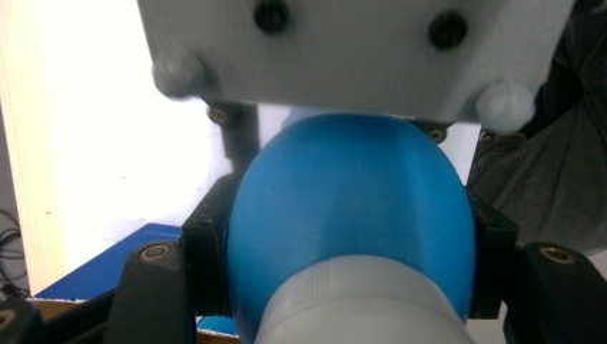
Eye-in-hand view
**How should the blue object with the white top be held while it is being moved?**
Firmly, without squeezing too hard.

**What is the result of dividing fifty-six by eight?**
Fifty-six divided by eight is seven.

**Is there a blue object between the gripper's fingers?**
Yes, a blue object is positioned between the gripper's fingers.

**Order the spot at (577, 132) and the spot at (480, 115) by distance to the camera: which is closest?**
The spot at (480, 115) sits closer.

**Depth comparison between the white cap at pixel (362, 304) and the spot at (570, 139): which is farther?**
The farther one is the spot at (570, 139).

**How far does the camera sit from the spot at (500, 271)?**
It's about 7.5 cm away.

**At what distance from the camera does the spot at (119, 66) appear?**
35.9 cm, roughly.

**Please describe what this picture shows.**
The picture shows a close view of a black gripper holding a rounded blue container with a white cap, with a grey plate above it and a white surface behind it.

